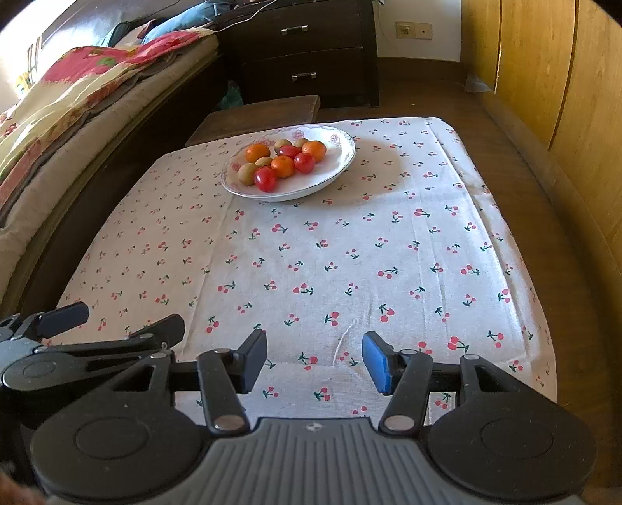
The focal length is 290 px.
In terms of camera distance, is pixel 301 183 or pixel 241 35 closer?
pixel 301 183

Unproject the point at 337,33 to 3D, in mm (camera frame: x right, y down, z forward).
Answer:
(79, -814, 753)

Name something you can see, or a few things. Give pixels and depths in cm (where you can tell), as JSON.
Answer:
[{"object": "cherry-print cloth", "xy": [350, 253], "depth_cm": 28.8}, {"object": "loose white thread", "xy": [338, 347]}, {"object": "white plate", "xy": [331, 171]}]

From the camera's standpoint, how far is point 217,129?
539 millimetres

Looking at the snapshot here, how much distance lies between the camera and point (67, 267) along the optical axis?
0.343m

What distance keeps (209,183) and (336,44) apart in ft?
2.591

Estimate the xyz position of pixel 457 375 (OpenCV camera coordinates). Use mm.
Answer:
(46, 34, 80)

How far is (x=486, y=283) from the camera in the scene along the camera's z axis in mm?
237

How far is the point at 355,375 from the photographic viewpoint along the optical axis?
0.214 metres

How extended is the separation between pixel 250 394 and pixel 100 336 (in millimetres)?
211

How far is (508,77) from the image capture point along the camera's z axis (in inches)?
25.49

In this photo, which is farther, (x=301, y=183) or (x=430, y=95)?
(x=430, y=95)

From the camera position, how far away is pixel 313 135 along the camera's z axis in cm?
41.0

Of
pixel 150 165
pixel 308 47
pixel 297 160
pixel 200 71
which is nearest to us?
pixel 297 160

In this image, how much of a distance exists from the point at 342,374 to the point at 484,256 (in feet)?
0.588

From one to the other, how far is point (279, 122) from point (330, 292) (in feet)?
1.300

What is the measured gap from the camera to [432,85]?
108.4 cm

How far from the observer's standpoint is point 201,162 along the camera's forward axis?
47.0 cm
